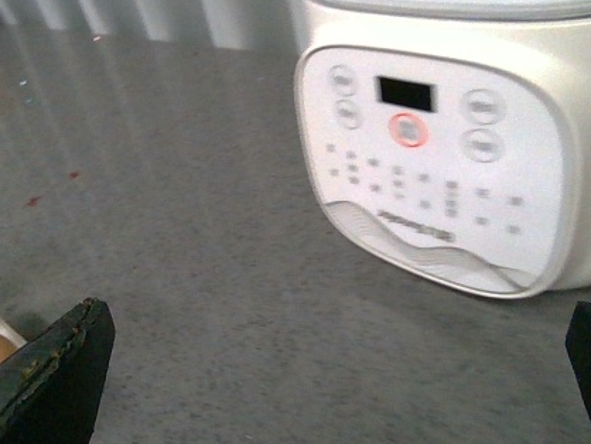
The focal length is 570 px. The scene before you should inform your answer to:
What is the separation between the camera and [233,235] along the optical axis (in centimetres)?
41.1

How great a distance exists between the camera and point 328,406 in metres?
0.289

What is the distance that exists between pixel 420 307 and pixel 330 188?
0.281ft

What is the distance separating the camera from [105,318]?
10.0 cm

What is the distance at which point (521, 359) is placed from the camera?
0.944 feet

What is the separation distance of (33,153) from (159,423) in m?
0.400

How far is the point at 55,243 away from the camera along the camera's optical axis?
45.0cm

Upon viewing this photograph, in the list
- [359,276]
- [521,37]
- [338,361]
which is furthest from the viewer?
[359,276]

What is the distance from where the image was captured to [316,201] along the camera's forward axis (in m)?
0.424

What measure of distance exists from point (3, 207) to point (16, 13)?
68.3 centimetres

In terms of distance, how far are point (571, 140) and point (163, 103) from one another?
491 mm

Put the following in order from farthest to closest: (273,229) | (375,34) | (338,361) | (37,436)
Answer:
(273,229) → (338,361) → (375,34) → (37,436)

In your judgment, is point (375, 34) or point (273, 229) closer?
point (375, 34)

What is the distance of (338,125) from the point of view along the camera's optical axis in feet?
0.966

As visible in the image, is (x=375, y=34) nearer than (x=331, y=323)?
Yes

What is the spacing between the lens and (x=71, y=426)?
0.086 meters

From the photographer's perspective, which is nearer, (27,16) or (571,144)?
(571,144)

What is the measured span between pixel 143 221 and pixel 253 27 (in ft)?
1.109

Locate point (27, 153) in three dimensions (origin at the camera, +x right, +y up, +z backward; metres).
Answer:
(-0.288, 0.074, -0.592)

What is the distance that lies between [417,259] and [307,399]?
9.5 centimetres

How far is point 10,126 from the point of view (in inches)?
26.09

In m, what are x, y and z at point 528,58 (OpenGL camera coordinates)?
(0.089, 0.062, -0.212)

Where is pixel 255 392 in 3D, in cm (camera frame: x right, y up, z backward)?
(-2.2, -9.0, -30.3)
